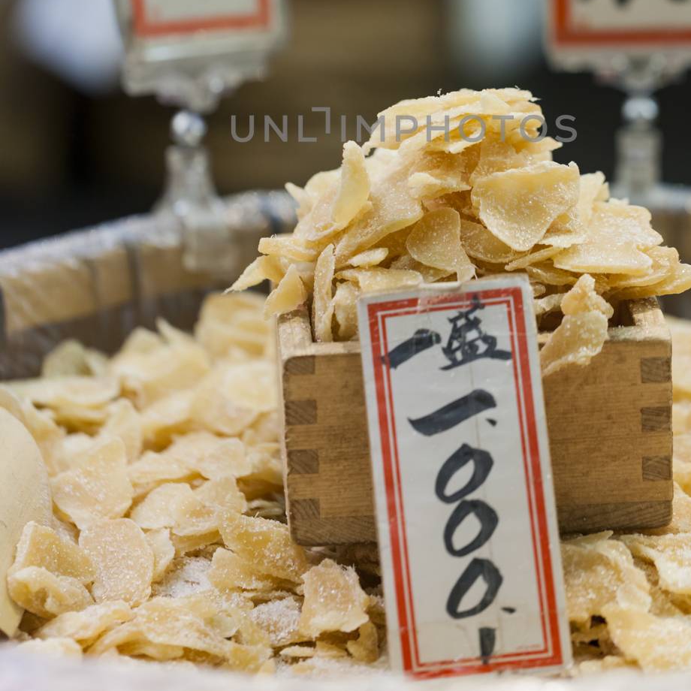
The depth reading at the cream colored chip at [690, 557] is fifty-one centimetres.
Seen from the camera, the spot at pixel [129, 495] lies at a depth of fifty-five centimetres.
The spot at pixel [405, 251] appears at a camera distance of fifty-two centimetres.
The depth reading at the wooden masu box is fifty-two centimetres.
